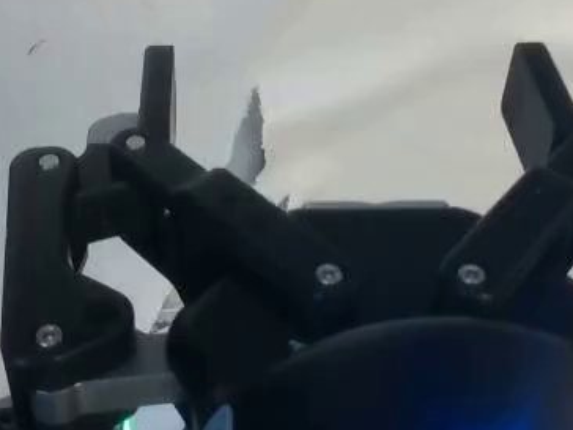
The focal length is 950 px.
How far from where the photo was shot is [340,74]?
0.665 m

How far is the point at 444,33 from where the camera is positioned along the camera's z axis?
0.651 m

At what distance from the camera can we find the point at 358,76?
668 mm

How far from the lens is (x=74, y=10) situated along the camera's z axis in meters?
0.604

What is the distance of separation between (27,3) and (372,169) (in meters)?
0.285

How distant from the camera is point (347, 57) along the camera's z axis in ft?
2.148

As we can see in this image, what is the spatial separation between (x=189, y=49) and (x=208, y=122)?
6.4 cm

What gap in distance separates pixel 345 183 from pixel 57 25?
25.3 centimetres

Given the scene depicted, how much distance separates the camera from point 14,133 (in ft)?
2.196

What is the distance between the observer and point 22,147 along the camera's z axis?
67.9 centimetres

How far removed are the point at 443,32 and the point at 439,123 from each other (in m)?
0.081

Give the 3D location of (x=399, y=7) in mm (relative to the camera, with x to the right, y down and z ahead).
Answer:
(73, -136, 631)

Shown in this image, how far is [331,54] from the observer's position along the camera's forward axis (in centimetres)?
65.1

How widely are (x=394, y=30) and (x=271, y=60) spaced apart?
0.275 ft

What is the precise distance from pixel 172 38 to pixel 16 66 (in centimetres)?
10.7

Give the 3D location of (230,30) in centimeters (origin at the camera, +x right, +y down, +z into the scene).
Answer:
(-3.7, -12.2, 62.8)

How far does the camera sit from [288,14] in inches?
24.55

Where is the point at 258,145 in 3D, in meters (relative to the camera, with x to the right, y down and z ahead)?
(-0.020, -0.051, 0.702)
